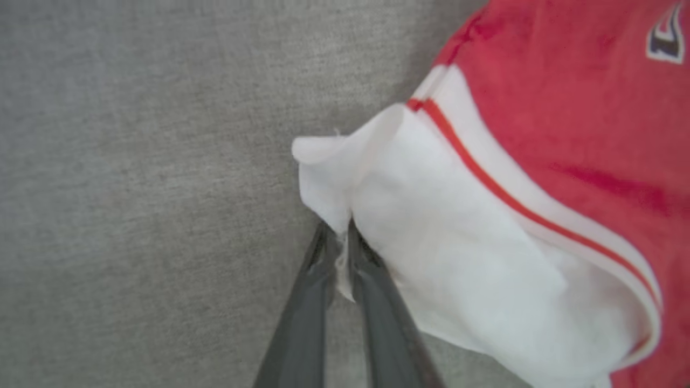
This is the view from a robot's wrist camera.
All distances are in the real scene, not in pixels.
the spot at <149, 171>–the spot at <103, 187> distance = 17 mm
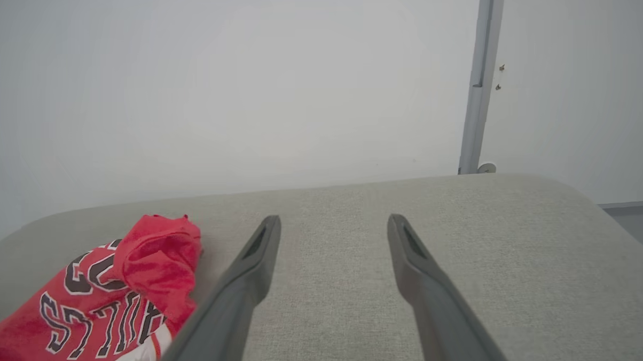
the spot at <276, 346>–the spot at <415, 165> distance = 503 mm
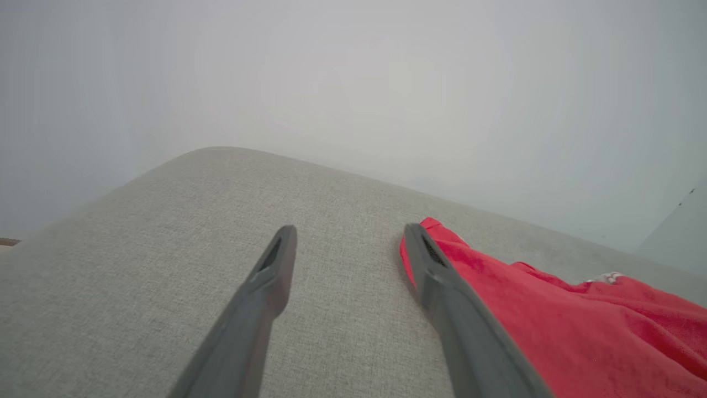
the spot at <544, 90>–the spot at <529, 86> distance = 31 mm
